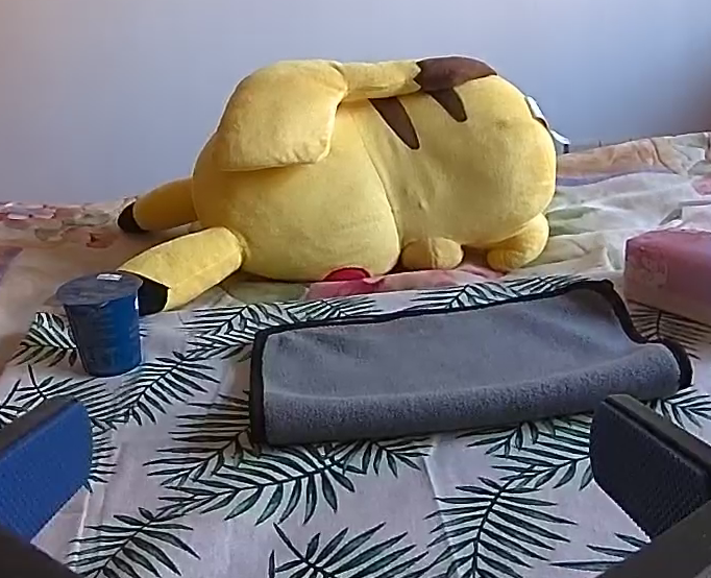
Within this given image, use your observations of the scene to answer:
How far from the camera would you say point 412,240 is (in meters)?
0.809

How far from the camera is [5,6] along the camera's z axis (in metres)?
1.655

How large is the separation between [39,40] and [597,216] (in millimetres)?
1410

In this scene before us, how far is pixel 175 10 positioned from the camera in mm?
1692

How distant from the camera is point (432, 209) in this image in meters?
0.799

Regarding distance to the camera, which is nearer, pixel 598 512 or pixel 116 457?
pixel 598 512

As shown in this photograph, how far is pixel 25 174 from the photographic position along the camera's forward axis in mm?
1826

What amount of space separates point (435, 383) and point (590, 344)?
127 millimetres

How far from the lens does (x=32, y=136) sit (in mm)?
1787

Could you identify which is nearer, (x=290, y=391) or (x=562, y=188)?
(x=290, y=391)

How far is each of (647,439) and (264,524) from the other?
0.325 metres

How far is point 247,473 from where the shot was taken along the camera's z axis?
0.457 m

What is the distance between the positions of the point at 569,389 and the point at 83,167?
5.258ft

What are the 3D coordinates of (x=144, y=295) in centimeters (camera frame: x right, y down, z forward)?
(-19.2, 0.8, 69.2)

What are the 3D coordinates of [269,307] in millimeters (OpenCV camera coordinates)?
(-77, 17, 696)

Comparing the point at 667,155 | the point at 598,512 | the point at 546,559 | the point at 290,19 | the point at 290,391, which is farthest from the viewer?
the point at 290,19

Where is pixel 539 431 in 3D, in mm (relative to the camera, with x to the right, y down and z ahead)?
(118, 93, 486)

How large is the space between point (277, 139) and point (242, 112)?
0.048 metres

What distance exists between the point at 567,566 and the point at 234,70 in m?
1.583

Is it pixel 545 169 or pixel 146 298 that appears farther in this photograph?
pixel 545 169

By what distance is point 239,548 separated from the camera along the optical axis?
0.396 meters

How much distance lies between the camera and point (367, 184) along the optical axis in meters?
0.782

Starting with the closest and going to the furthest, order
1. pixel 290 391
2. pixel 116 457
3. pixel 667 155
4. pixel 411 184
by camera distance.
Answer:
pixel 116 457 → pixel 290 391 → pixel 411 184 → pixel 667 155
